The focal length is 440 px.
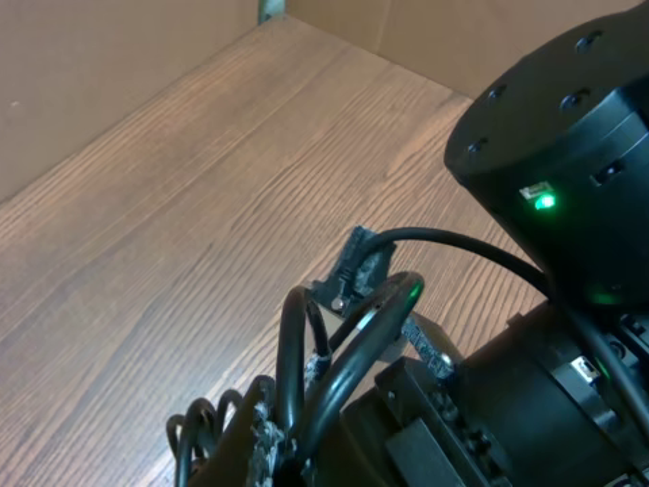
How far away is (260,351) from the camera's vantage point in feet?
1.587

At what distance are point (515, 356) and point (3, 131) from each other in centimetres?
59.6

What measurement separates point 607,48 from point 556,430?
10.8 cm

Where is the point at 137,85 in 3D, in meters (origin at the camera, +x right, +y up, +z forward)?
(-0.284, 0.239, 0.649)

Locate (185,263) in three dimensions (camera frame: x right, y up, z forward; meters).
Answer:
(-0.171, -0.024, 0.532)

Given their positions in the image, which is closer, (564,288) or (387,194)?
(564,288)

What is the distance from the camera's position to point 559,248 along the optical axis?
0.403 feet

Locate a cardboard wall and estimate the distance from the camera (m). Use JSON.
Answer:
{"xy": [26, 94], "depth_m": 0.504}

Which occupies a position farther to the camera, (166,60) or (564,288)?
(166,60)

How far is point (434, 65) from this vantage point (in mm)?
778

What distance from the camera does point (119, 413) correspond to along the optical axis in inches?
16.88

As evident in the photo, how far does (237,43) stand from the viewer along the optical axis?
31.28 inches

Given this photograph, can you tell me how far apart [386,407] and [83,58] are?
59.7 centimetres

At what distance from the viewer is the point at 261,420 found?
72mm

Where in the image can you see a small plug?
(352, 264)

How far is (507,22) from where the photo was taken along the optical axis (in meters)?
0.668

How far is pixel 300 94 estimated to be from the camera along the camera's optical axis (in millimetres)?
735

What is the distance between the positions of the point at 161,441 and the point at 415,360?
1.183 ft

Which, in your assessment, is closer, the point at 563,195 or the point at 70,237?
the point at 563,195
